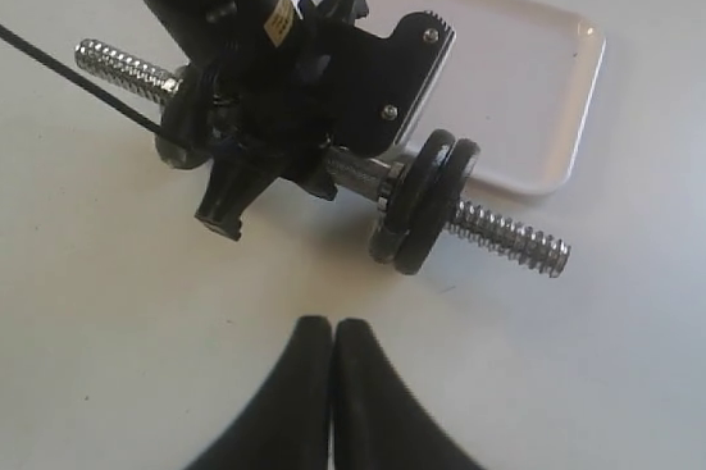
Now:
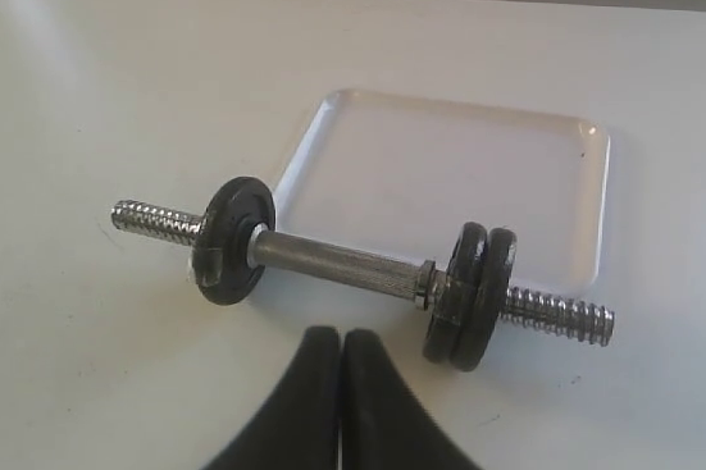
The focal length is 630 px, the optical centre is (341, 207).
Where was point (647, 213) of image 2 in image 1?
[629, 127]
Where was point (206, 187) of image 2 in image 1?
hidden
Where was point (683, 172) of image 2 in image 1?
[672, 92]
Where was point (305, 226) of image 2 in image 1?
hidden
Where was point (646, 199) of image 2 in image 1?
[631, 114]
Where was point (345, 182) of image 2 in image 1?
hidden
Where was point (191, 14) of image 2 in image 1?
out of view
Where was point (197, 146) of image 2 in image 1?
out of view
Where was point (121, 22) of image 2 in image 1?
out of view
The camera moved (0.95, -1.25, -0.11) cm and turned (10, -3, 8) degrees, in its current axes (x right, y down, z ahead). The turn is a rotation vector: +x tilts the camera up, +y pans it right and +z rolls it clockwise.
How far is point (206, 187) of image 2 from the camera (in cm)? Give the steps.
Match in image 1: hidden, so can't triangulate
Depth ≈ 55.9 cm
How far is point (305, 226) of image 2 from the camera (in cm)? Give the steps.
Match in image 1: hidden, so can't triangulate
Depth ≈ 51.4 cm
